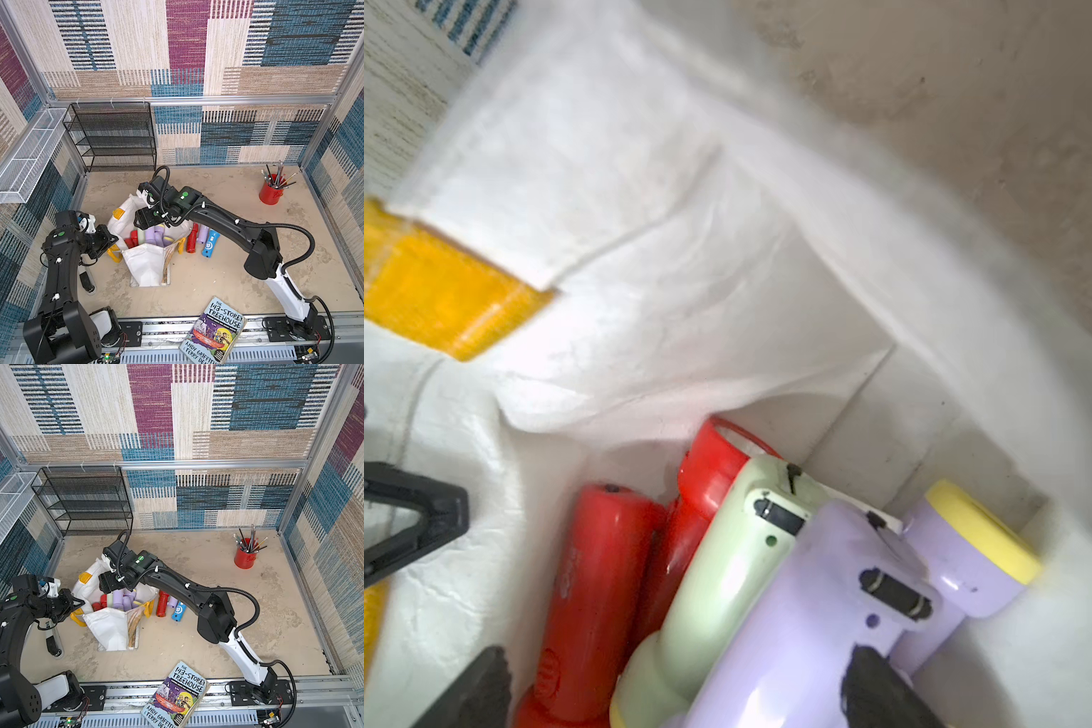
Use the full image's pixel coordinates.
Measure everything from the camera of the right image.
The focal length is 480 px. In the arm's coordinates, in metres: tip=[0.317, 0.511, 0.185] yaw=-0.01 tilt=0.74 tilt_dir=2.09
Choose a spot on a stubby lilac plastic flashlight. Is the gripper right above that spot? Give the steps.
Stubby lilac plastic flashlight: at (786, 652)
Going straight down, the gripper lands at: (753, 623)
Offset right in the picture ≈ 0.010 m
Offset up in the picture ≈ -0.005 m
Picture right, in the arm's axes = (cos(yaw), sin(yaw)) = (cos(-0.01), sin(-0.01)) = (1.000, -0.010)
Picture up, in the arm's axes = (-sin(yaw), cos(yaw)) = (0.010, 1.000)
Move = offset right · picture right + offset up · picture up = 0.010 · (1.000, -0.010) + (-0.005) · (0.010, 1.000) = (0.010, -0.005) m
Goal = tip + move = (0.317, 0.511) + (0.010, -0.005) = (0.327, 0.506) m
Distance to move = √(0.010² + (-0.005)²) = 0.011 m
Lined up (within 0.02 m)? 0.011 < 0.02, so yes
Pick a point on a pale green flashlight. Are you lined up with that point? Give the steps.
Pale green flashlight: at (713, 577)
Going straight down, the gripper lands at: (753, 623)
Offset right in the picture ≈ -0.022 m
Offset up in the picture ≈ 0.008 m
Picture right, in the arm's axes = (cos(yaw), sin(yaw)) = (cos(-0.01), sin(-0.01)) = (1.000, -0.010)
Picture up, in the arm's axes = (-sin(yaw), cos(yaw)) = (0.010, 1.000)
Move = offset right · picture right + offset up · picture up = -0.022 · (1.000, -0.010) + 0.008 · (0.010, 1.000) = (-0.022, 0.008) m
Goal = tip + move = (0.317, 0.511) + (-0.022, 0.008) = (0.295, 0.519) m
Distance to move = √((-0.022)² + 0.008²) = 0.023 m
Lined up (within 0.02 m)? 0.023 ≥ 0.02, so no
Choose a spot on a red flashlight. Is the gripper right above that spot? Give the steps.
Red flashlight: at (587, 615)
Going straight down, the gripper lands at: (753, 623)
Offset right in the picture ≈ -0.079 m
Offset up in the picture ≈ -0.011 m
Picture right, in the arm's axes = (cos(yaw), sin(yaw)) = (cos(-0.01), sin(-0.01)) = (1.000, -0.010)
Picture up, in the arm's axes = (-sin(yaw), cos(yaw)) = (0.010, 1.000)
Move = offset right · picture right + offset up · picture up = -0.079 · (1.000, -0.010) + (-0.011) · (0.010, 1.000) = (-0.079, -0.010) m
Goal = tip + move = (0.317, 0.511) + (-0.079, -0.010) = (0.238, 0.501) m
Distance to move = √((-0.079)² + (-0.010)²) = 0.080 m
Lined up (within 0.02 m)? 0.080 ≥ 0.02, so no
